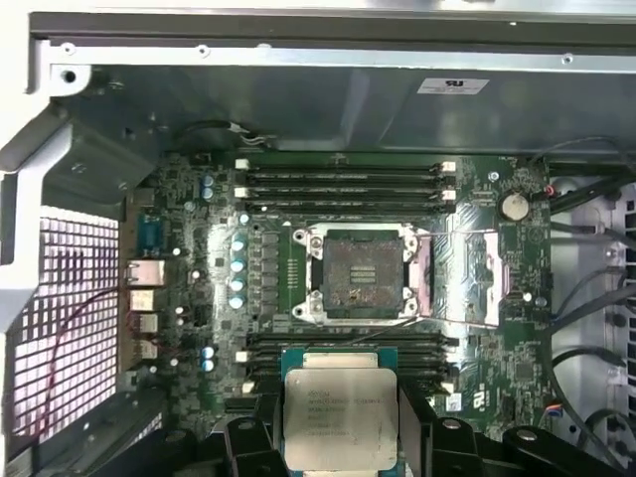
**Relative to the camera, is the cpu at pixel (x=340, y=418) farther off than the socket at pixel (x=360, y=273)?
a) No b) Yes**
a

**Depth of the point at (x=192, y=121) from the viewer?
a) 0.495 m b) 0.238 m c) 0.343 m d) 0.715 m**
b

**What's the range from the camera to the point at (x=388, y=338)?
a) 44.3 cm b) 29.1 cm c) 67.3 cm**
b

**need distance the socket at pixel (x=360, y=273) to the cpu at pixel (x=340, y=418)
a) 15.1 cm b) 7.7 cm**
a

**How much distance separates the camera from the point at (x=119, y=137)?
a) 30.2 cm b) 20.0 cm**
b

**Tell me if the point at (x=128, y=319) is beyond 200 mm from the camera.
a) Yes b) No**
a

